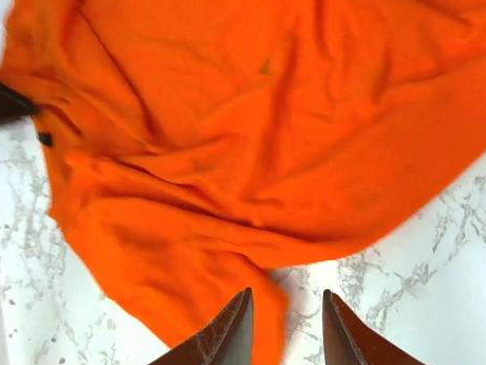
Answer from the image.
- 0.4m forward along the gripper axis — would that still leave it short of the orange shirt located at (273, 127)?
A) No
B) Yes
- A)
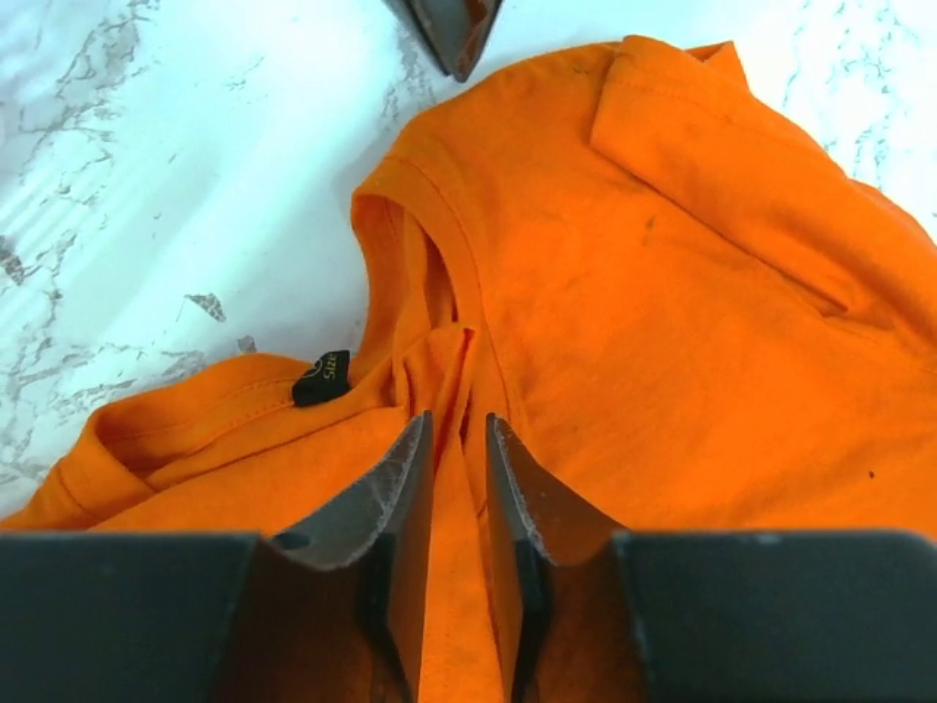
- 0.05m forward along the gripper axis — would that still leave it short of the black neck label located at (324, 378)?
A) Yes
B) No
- B)
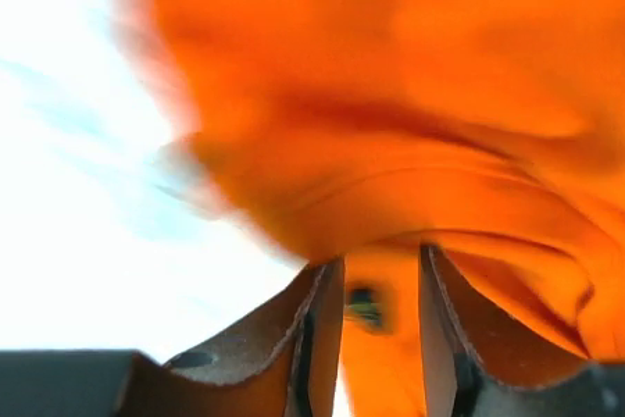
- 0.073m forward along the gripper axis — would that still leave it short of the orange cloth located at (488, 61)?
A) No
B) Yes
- A)
